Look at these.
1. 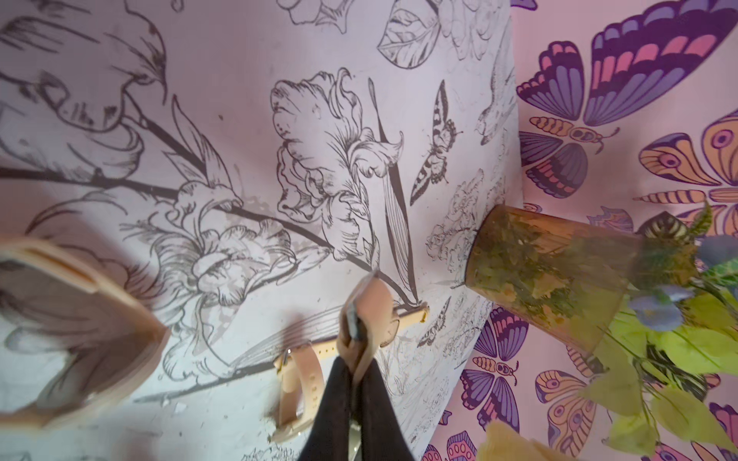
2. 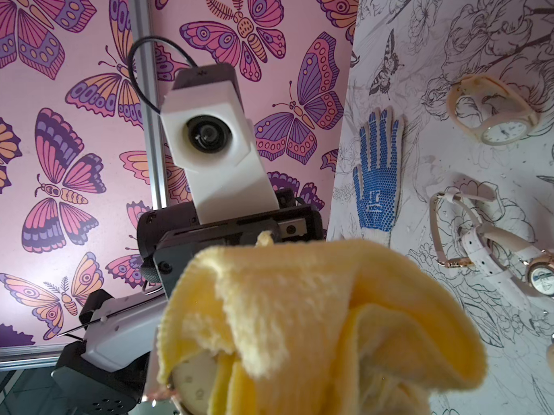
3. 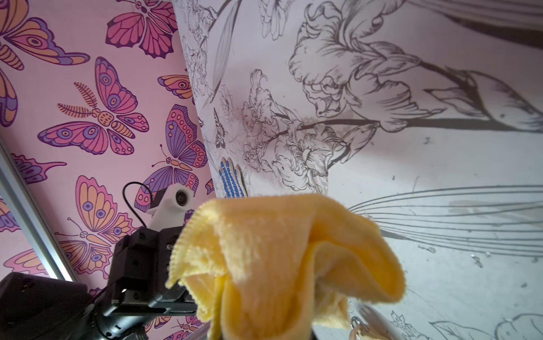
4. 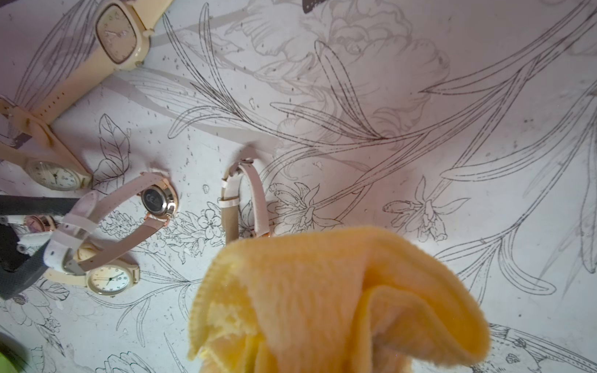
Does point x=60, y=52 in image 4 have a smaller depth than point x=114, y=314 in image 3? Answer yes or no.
No
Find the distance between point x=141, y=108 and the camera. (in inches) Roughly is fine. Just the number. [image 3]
20
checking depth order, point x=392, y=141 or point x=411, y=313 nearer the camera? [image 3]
point x=392, y=141
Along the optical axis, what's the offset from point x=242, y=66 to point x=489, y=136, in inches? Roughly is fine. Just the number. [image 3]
-6
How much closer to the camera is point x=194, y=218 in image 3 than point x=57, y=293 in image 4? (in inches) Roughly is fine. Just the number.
8
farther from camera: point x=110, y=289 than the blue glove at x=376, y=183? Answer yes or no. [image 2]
Yes
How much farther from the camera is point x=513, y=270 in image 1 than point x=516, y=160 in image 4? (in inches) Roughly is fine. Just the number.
10
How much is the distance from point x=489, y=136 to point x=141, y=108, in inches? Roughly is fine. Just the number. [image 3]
24
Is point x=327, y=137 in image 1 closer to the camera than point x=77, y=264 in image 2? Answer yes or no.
Yes
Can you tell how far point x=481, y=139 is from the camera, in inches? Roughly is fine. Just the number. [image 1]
12
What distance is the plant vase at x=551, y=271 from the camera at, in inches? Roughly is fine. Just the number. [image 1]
14
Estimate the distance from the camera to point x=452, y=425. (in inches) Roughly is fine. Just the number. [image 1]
26
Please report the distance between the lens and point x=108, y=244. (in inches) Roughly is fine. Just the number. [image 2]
27
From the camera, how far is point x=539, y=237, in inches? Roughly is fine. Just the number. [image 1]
14
